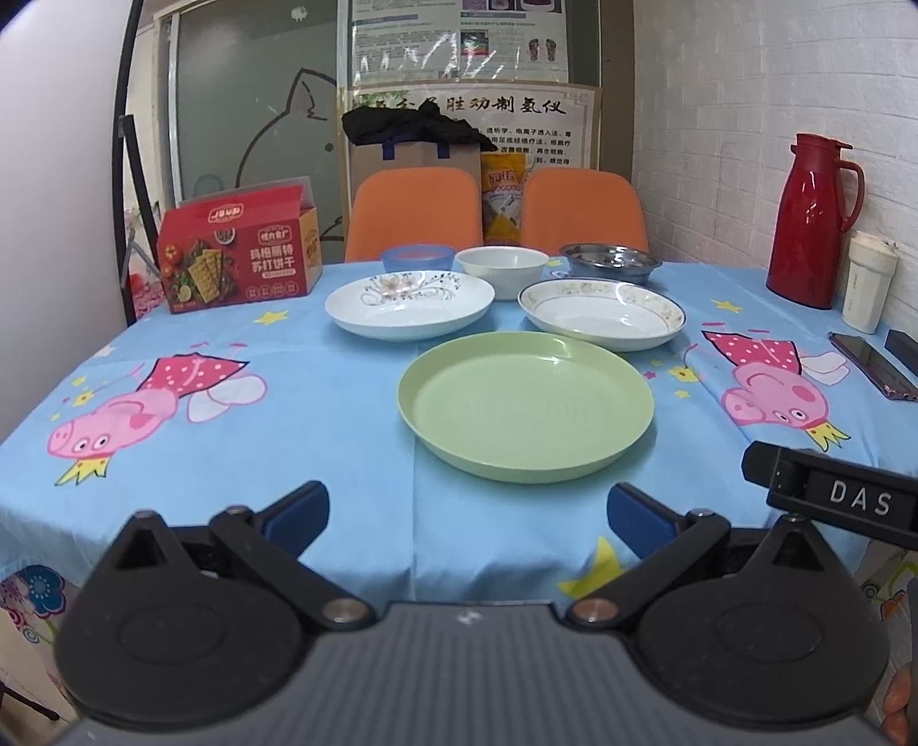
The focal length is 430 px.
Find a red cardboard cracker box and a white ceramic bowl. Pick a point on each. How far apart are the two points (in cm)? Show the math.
Red cardboard cracker box: at (241, 253), depth ≈ 49.1 cm
White ceramic bowl: at (502, 270), depth ≈ 46.2 cm
Offset across the image ≈ 34.3 cm
Depth offset = 49.1 - 46.2 = 2.9 cm
Distance = √(offset across the image² + depth offset²) = √(34.3² + 2.9²) = 34.4 cm
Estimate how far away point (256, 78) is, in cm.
117.3
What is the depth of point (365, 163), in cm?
121.2
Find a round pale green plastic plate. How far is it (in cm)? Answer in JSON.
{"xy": [525, 405], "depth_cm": 30.4}
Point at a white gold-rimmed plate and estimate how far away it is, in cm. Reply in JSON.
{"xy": [603, 313], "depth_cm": 45.6}
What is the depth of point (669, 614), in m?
0.06
